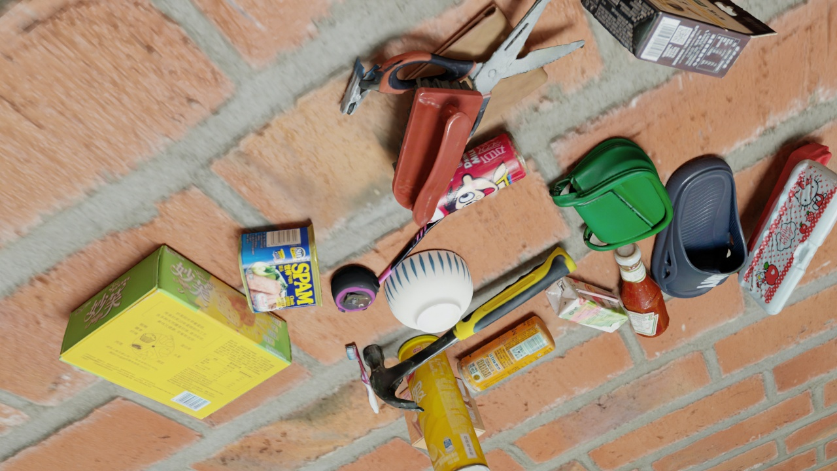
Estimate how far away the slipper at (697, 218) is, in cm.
82.4
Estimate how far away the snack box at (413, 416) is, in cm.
95.0
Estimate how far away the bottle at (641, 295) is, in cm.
87.8
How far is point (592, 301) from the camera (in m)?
0.85
